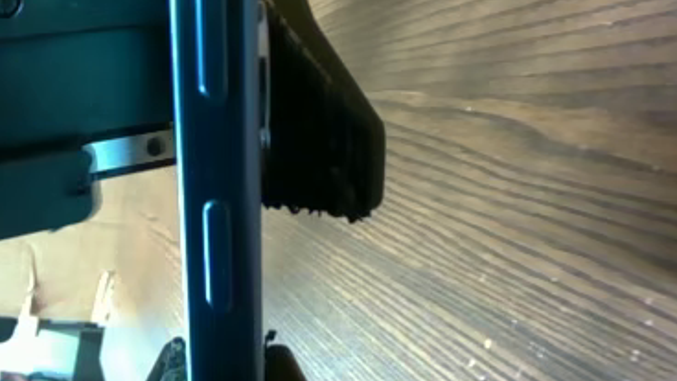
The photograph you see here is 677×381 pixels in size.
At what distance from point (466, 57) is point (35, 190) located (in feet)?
0.582

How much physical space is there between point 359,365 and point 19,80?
8.36 inches

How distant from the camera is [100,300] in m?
0.865

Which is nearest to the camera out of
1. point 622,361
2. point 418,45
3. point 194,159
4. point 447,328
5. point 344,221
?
point 194,159

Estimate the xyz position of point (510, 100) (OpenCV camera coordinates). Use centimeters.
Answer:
(6.1, -3.3, 22.7)

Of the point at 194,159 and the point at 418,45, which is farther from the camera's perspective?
the point at 418,45

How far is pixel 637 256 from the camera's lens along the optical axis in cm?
18.0

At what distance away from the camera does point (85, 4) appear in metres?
0.121

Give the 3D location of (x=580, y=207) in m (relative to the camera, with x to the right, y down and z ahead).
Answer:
(0.073, 0.005, 0.196)

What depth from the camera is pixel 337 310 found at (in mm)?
310

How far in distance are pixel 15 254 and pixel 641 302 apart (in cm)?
81.7

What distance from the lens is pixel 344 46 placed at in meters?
0.337

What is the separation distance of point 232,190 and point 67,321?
0.914 metres

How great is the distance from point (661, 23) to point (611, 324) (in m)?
0.087

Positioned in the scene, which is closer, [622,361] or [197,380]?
[197,380]

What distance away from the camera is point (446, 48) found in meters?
0.260

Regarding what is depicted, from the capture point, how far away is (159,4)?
0.426 feet

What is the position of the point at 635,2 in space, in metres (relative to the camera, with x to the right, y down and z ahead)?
(0.087, -0.056, 0.188)

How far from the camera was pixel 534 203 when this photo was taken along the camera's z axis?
0.695 ft

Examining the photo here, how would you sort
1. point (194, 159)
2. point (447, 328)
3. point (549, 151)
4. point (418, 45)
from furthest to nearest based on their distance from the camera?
point (418, 45) > point (447, 328) > point (549, 151) > point (194, 159)

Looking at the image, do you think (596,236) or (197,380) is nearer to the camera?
(197,380)

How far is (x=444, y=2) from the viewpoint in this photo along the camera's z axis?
0.265 meters
